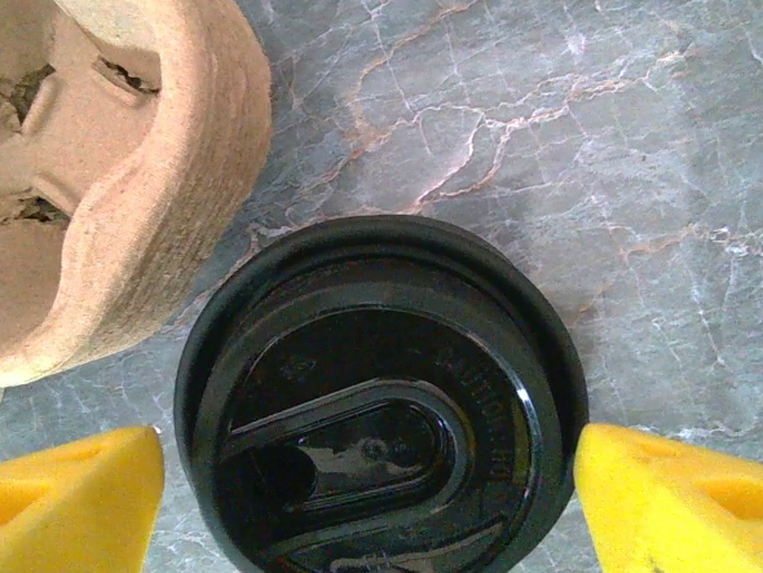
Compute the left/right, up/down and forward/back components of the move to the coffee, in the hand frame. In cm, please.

right: 0.3 / up: 0.5 / forward: 0.6

